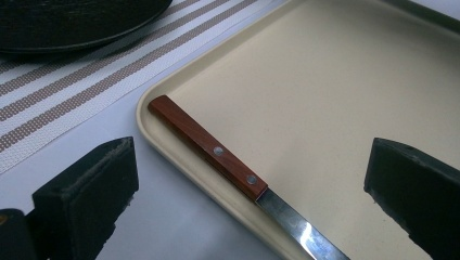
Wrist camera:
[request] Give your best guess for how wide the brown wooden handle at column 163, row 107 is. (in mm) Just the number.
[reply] 13
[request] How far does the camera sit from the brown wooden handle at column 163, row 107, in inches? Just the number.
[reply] 6.5
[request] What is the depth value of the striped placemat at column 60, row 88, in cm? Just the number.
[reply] 17.9
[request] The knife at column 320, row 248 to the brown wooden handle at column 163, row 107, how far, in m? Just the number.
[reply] 0.132
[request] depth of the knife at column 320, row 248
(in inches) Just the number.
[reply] 5.1
